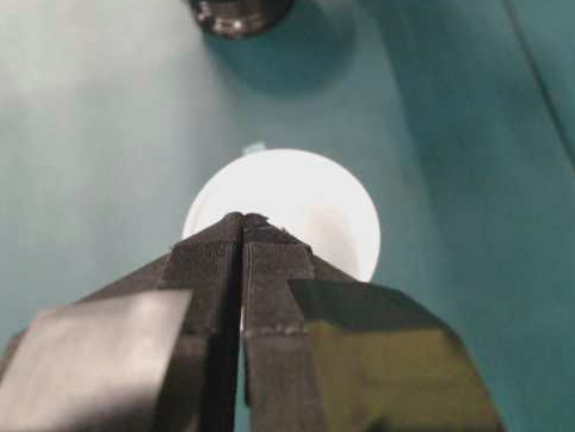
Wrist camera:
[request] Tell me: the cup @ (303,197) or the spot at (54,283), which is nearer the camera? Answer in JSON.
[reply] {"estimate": "cup @ (303,197)"}
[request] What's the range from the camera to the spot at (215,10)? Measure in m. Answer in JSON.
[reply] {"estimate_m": 0.414}
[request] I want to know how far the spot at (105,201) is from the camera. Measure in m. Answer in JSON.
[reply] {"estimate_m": 0.396}
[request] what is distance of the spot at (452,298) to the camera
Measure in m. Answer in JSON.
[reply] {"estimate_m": 0.341}
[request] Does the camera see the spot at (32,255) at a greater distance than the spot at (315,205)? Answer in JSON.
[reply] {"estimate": true}
